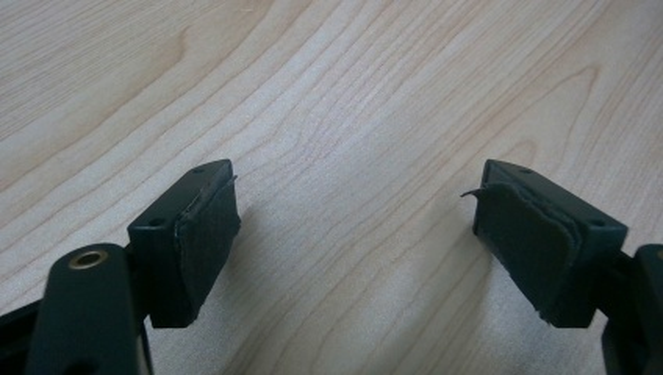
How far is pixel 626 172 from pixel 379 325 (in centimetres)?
9.8

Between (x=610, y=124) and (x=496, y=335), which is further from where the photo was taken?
(x=610, y=124)

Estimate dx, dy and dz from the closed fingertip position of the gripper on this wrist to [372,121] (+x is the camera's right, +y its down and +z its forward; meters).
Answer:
(0.005, -0.026, 0.010)

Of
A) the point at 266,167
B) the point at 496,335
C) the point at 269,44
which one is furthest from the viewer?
the point at 269,44

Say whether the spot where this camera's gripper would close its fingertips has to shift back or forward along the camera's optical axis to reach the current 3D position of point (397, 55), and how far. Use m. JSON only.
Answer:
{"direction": "forward", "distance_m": 0.024}

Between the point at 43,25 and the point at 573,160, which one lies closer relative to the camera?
the point at 573,160

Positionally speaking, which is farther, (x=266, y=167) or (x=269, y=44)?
(x=269, y=44)

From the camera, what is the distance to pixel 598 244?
0.194ft

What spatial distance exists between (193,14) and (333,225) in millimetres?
113

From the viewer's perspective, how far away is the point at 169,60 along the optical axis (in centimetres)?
13.4

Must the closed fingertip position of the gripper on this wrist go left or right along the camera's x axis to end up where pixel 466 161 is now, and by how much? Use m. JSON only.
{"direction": "right", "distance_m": 0.036}

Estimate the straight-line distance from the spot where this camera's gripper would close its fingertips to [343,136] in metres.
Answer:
0.022

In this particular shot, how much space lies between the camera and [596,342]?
9.0 cm

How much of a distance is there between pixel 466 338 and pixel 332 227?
48 millimetres

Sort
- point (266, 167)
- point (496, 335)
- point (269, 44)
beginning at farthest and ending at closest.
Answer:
point (269, 44) → point (266, 167) → point (496, 335)

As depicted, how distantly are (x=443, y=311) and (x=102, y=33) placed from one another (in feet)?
0.547

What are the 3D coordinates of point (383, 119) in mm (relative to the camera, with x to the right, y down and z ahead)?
(19, -24, 122)

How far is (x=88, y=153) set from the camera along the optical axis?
0.115 m

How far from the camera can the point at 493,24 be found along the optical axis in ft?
0.470

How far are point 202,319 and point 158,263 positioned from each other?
36 mm

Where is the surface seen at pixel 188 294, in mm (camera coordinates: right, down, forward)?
(-28, 21, 67)

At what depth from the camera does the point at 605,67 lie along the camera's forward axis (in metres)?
0.133

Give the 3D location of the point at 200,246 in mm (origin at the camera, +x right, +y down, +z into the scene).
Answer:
(-28, 12, 72)

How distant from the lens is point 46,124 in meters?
0.120

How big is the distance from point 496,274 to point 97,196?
125 millimetres

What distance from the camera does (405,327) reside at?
92mm

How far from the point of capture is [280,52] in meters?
0.136
